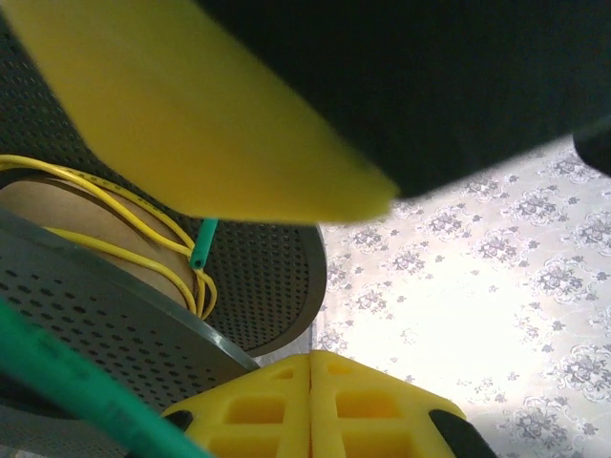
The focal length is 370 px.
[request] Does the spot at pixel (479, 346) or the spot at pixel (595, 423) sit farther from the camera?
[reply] The spot at pixel (479, 346)
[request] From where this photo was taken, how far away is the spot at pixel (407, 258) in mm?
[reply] ~601 mm
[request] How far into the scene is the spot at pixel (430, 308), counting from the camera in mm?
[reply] ~550 mm
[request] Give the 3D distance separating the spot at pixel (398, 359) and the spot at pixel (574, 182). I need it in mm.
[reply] ~367 mm
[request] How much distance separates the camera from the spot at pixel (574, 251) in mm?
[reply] ~504 mm
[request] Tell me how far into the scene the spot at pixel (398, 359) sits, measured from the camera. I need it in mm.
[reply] ~536 mm
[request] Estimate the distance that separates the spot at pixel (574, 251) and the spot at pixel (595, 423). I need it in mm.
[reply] ~211 mm
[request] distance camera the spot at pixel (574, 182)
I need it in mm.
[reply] ~545 mm
